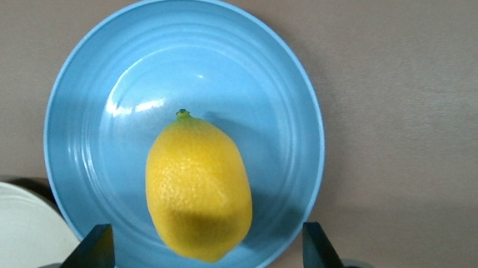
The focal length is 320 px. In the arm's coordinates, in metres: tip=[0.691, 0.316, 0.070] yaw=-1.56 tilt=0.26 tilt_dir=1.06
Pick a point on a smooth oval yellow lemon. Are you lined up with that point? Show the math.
Smooth oval yellow lemon: at (199, 190)
Spot straight below the gripper: (212, 222)
Gap right in the picture ≈ -0.007 m
Gap up in the picture ≈ 0.017 m
Picture right, in the arm's axes = (cos(yaw), sin(yaw)) = (cos(-1.56), sin(-1.56)) = (0.011, -1.000)
Picture up, in the arm's axes = (-sin(yaw), cos(yaw)) = (1.000, 0.011)
Move = gap right × picture right + gap up × picture up = -0.007 × (0.011, -1.000) + 0.017 × (1.000, 0.011) = (0.017, 0.007) m
Goal = tip + move = (0.691, 0.316) + (0.017, 0.007) = (0.708, 0.323) m
Distance to move = √(0.017² + 0.007²) = 0.018 m
Lined up (within 0.02 m)? 0.018 < 0.02, so yes
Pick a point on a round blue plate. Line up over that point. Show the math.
Round blue plate: at (87, 110)
Spot straight below the gripper: (212, 222)
Gap right in the picture ≈ -0.110 m
Gap up in the picture ≈ 0.062 m
Picture right, in the arm's axes = (cos(yaw), sin(yaw)) = (cos(-1.56), sin(-1.56)) = (0.011, -1.000)
Picture up, in the arm's axes = (-sin(yaw), cos(yaw)) = (1.000, 0.011)
Move = gap right × picture right + gap up × picture up = -0.110 × (0.011, -1.000) + 0.062 × (1.000, 0.011) = (0.061, 0.111) m
Goal = tip + move = (0.691, 0.316) + (0.061, 0.111) = (0.752, 0.427) m
Distance to move = √(0.061² + 0.111²) = 0.127 m
Lined up before the move (within 0.02 m)? 0.127 ≥ 0.02, so no
